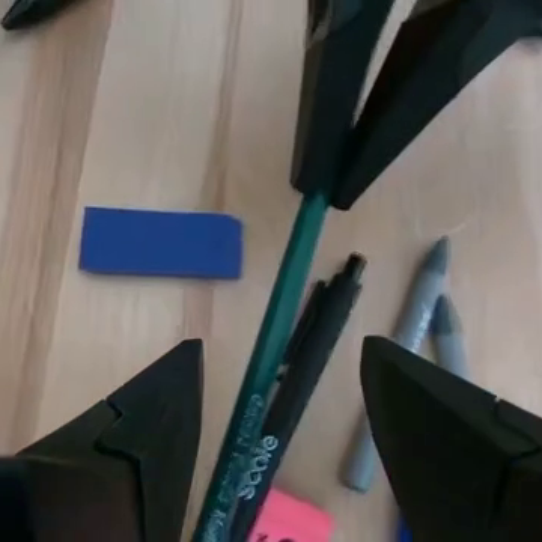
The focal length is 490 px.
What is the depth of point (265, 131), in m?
0.172
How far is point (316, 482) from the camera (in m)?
0.145
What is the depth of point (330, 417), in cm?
15.0
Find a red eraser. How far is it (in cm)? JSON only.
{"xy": [289, 520], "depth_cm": 13.6}
